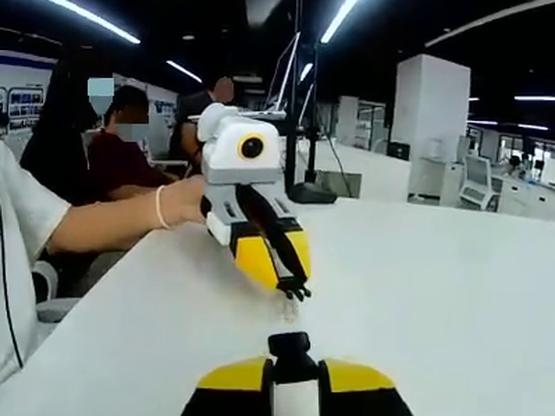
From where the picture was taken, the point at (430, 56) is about 4045 mm away.
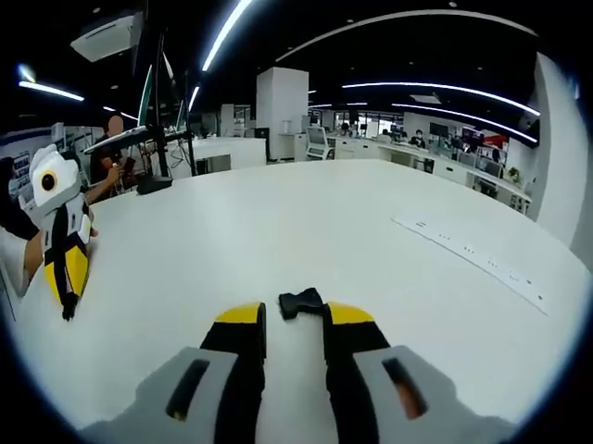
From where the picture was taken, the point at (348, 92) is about 4520 mm away.
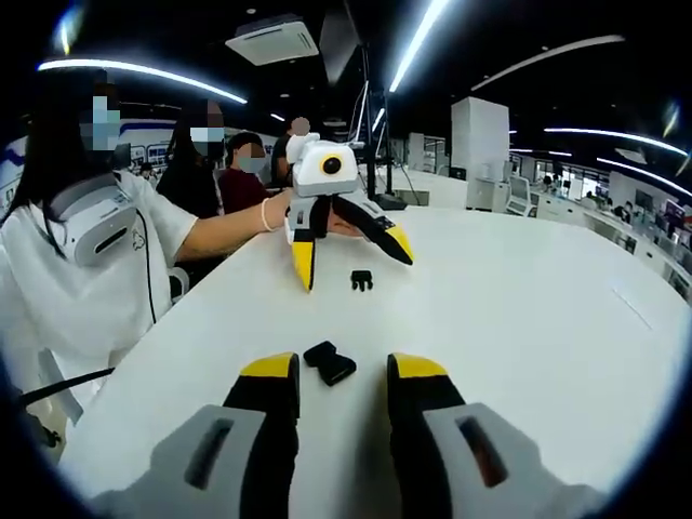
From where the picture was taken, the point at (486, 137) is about 3578 mm away.
